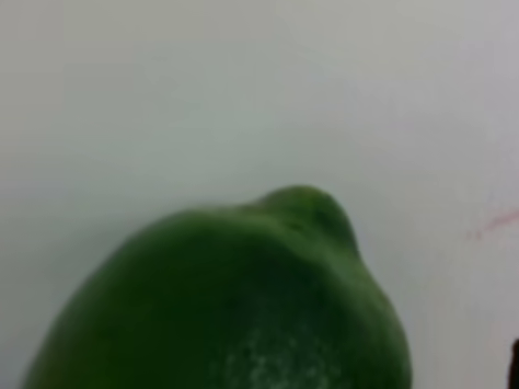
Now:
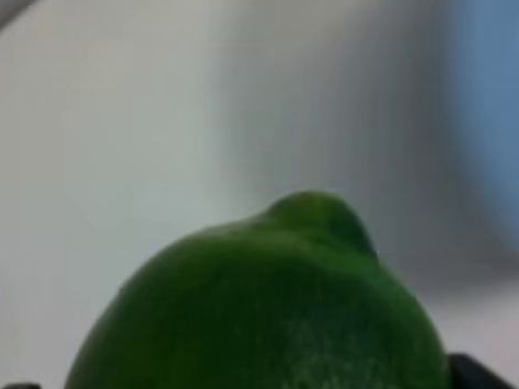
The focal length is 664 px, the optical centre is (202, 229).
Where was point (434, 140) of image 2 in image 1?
out of view
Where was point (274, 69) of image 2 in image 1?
out of view
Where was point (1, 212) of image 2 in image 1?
[200, 21]
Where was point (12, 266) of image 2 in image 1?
[227, 120]
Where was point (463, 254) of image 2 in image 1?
out of view
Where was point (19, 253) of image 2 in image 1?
[237, 95]
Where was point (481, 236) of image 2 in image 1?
out of view
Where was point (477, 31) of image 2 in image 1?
out of view
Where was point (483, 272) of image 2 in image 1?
out of view
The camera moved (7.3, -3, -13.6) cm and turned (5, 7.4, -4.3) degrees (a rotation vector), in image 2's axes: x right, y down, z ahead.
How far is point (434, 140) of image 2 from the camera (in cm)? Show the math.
Same point in image 1: out of view, so can't triangulate
Depth ≈ 29.8 cm
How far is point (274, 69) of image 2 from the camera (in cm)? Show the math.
Same point in image 1: out of view, so can't triangulate
Depth ≈ 30.0 cm
